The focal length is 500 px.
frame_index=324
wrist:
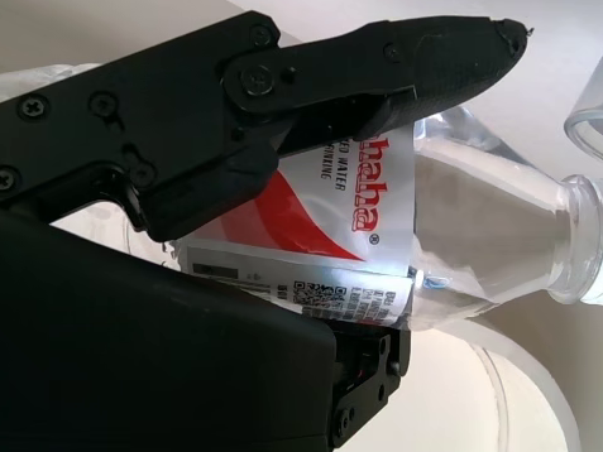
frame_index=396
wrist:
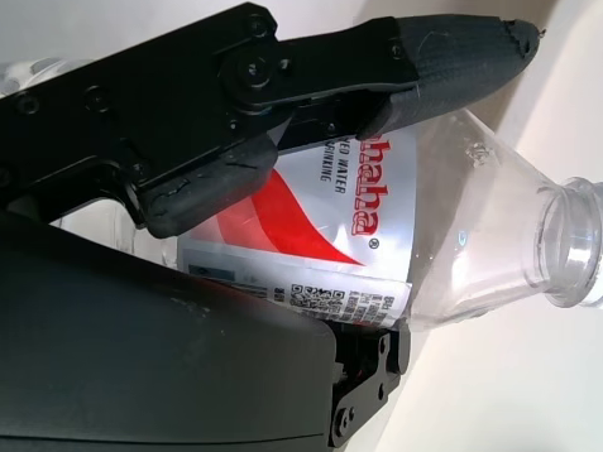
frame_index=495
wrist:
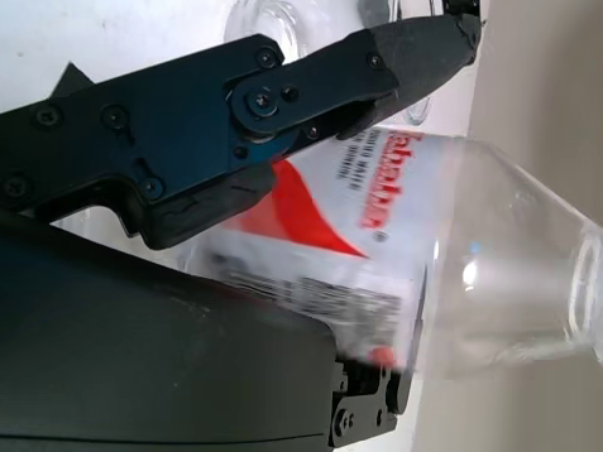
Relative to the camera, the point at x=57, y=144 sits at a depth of 2.7 inches.
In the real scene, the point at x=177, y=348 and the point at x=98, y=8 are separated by 6.0 inches, point to point.
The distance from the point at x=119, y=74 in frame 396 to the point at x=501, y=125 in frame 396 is 27.8 inches.
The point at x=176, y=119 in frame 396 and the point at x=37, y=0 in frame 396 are 8.1 inches apart.
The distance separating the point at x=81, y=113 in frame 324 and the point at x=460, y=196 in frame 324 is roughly 3.0 inches.
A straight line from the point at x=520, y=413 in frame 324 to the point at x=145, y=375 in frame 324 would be 32.9 inches long.
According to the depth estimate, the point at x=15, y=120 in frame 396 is 2.7 inches from the camera.
